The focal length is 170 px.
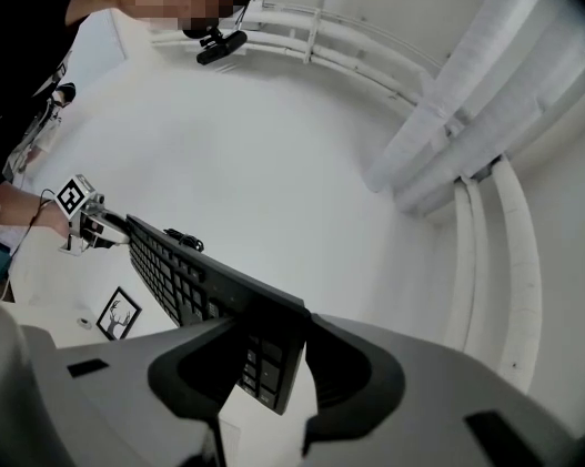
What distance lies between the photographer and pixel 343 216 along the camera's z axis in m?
0.755

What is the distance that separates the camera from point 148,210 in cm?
60.9

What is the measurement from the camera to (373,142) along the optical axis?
3.328 feet

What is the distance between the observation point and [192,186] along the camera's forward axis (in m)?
0.685

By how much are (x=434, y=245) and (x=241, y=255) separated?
1016 millimetres

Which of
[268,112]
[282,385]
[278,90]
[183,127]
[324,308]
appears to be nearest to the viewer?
[282,385]

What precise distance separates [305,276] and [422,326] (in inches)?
24.47

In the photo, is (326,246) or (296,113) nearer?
(326,246)

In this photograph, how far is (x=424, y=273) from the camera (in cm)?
73.3

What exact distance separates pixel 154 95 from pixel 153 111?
0.344 metres

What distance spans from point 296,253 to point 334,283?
191 millimetres

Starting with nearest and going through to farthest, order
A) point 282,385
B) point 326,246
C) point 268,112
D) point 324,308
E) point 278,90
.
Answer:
point 282,385 < point 324,308 < point 326,246 < point 268,112 < point 278,90

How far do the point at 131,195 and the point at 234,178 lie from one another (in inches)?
21.56

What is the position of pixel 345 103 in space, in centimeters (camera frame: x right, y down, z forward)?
(45.5, -106.1, 116.0)

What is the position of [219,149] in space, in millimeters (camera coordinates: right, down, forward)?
(-383, -452, 788)

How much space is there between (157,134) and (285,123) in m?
0.827

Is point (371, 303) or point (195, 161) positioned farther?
point (195, 161)

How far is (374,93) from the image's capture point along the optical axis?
1.254 metres

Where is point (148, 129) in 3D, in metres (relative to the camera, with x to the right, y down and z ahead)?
(-0.956, -0.713, 0.787)

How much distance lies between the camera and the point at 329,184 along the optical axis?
807 mm

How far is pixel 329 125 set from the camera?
99.4 cm

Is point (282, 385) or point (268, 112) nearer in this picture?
point (282, 385)

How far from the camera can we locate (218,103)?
94.9 centimetres
